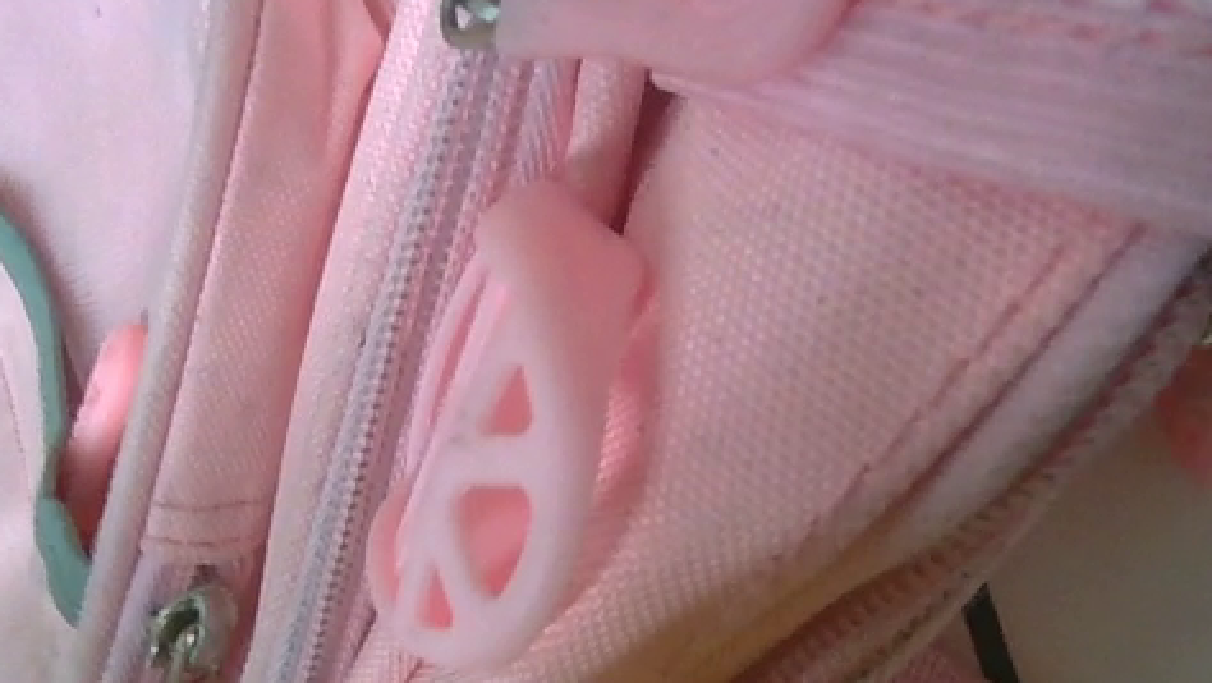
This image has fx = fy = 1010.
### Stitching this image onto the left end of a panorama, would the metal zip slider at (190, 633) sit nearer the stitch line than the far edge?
No

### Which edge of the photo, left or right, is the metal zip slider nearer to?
Left

